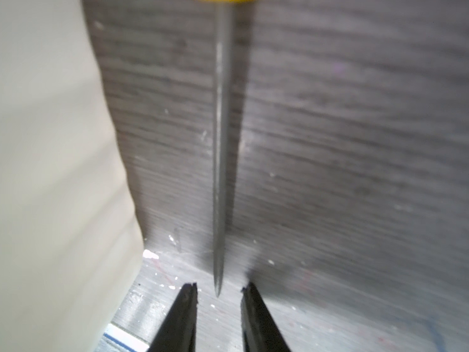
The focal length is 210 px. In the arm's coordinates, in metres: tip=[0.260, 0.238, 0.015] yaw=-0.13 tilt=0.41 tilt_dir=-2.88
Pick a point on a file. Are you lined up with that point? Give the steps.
File: at (219, 146)
Going straight down, the gripper lands at: (227, 285)
Offset right in the picture ≈ -0.002 m
Offset up in the picture ≈ 0.069 m
Picture right, in the arm's axes = (cos(yaw), sin(yaw)) = (cos(-0.13), sin(-0.13)) = (0.992, -0.130)
Picture up, in the arm's axes = (-sin(yaw), cos(yaw)) = (0.130, 0.992)
Move = offset right × picture right + offset up × picture up = -0.002 × (0.992, -0.130) + 0.069 × (0.130, 0.992) = (0.007, 0.069) m
Target = tip + move = (0.260, 0.238) + (0.007, 0.069) = (0.267, 0.307) m
Length of the move = √(0.007² + 0.069²) = 0.069 m
Lined up (within 0.02 m)? 0.069 ≥ 0.02, so no
